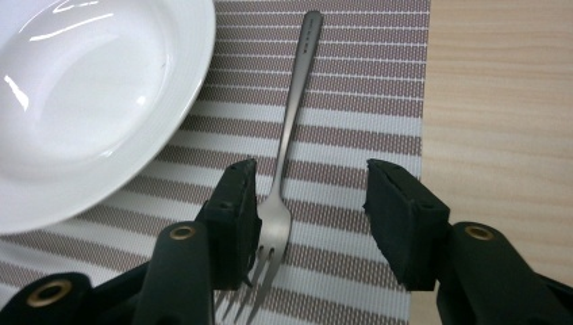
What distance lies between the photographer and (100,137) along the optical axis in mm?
193

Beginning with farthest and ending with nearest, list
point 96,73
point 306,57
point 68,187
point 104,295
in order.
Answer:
point 96,73 > point 306,57 > point 68,187 > point 104,295

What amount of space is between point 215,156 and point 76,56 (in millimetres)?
149

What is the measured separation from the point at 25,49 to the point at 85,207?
0.551 ft

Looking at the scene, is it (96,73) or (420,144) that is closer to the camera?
(420,144)

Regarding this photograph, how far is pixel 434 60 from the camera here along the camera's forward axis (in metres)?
0.173

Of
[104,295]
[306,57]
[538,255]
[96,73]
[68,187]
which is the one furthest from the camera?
[96,73]

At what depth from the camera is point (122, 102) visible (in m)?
0.200

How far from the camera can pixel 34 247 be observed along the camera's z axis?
7.24 inches

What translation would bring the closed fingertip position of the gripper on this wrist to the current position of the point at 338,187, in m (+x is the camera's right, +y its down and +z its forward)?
(0.019, 0.007, 0.046)

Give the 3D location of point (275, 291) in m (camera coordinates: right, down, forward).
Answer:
(-0.005, 0.065, 0.147)

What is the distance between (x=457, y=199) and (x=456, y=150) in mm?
26

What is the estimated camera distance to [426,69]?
172mm

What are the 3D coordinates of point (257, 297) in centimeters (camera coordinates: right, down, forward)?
(-1.4, 6.8, 14.7)

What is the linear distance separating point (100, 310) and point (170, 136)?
98mm

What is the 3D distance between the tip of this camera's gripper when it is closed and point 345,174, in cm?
5.3

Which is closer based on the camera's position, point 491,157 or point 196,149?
point 491,157

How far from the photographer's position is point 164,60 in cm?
20.2

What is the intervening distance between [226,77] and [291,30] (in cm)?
5.6

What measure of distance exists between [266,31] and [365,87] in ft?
0.272

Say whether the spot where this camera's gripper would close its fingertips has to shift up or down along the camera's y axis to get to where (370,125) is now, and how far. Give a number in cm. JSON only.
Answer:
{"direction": "up", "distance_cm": 2.7}

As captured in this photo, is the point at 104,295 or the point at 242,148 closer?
the point at 104,295

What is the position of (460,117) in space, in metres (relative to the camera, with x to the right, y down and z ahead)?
(0.094, -0.024, 0.158)

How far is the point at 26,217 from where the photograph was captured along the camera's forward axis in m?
0.151

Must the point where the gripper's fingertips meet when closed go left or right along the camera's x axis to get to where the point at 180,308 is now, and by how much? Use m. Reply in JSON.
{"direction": "left", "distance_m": 0.027}

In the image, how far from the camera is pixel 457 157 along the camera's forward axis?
0.497ft

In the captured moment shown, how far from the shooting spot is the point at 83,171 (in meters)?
0.170
